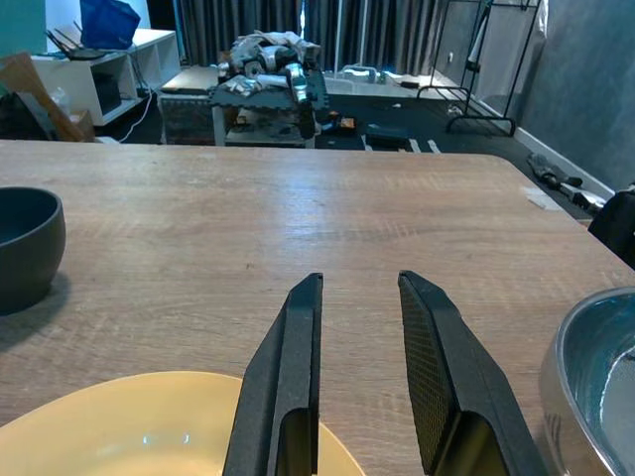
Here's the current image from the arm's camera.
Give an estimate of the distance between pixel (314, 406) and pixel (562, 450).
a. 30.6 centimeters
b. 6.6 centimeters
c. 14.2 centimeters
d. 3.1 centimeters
c.
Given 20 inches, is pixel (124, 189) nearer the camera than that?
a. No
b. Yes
b.
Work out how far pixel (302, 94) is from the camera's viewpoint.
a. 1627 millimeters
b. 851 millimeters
a.
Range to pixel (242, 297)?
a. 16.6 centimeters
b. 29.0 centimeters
b.
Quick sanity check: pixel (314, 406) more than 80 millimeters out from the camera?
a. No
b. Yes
a.
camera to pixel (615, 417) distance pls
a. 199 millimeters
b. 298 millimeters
a.
